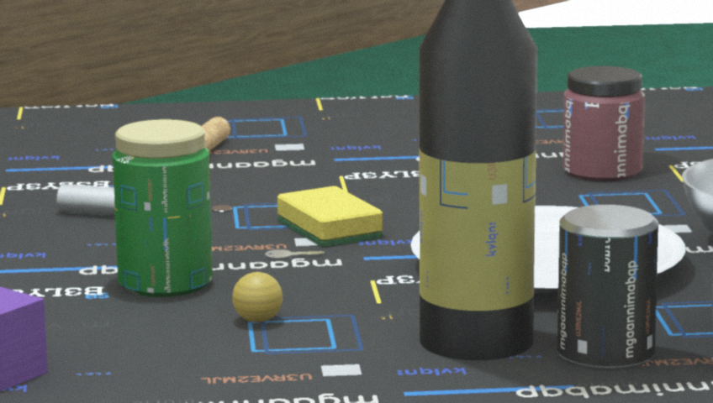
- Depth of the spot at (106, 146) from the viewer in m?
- 2.35 m.
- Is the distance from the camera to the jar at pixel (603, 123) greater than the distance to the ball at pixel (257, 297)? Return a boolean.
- true
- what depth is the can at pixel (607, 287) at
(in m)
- 1.69 m from the camera.
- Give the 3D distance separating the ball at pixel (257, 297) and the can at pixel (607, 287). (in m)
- Around 0.29 m.
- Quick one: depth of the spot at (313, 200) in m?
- Estimated at 2.07 m.
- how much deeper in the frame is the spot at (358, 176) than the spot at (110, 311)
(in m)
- Around 0.38 m, I think.
